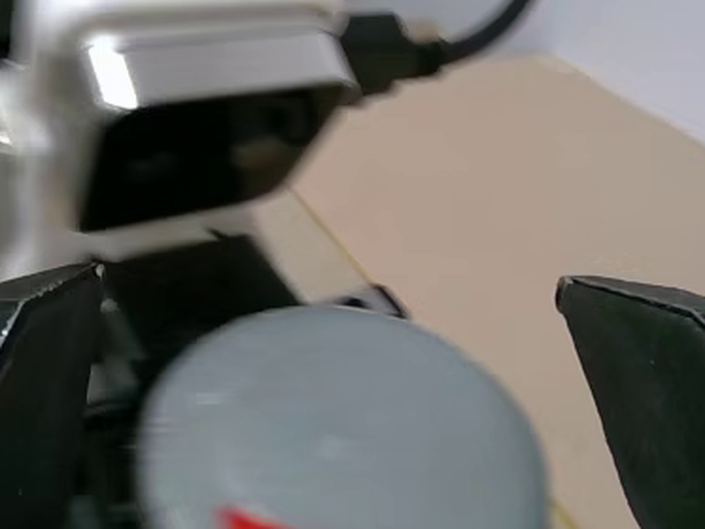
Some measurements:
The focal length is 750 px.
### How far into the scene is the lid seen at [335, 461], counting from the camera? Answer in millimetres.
approximately 97 mm

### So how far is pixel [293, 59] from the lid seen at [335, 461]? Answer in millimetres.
approximately 60 mm

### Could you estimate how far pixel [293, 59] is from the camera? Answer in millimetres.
approximately 114 mm

